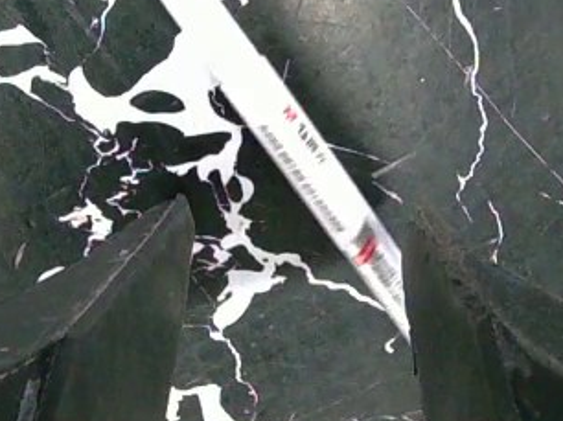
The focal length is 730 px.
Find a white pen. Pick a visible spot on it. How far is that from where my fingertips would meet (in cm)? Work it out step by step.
Where the fingertips would meet: pixel (291, 214), depth ≈ 14.9 cm
White pen: pixel (269, 109), depth ≈ 14.2 cm
Forward = object depth - fingertip depth = 14.2 - 14.9 = -0.7 cm
Right of the fingertips ≈ -0.4 cm
Down from the fingertips ≈ -2.1 cm
Total distance = √(forward² + right² + down²) = √((-0.7)² + (-0.4)² + (-2.1)²) = 2.2 cm
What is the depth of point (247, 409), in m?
0.176
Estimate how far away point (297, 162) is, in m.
0.147
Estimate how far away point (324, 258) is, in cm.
16.3
